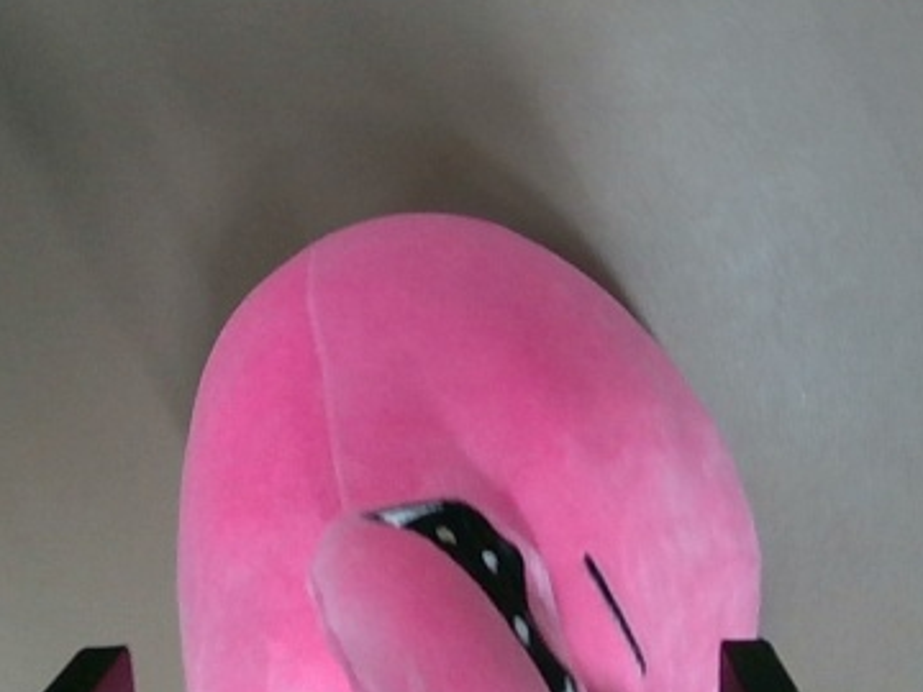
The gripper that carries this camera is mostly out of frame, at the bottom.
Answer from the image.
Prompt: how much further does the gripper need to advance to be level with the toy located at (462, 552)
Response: 0.9 centimeters

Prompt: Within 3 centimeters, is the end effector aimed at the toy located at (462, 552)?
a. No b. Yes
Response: b

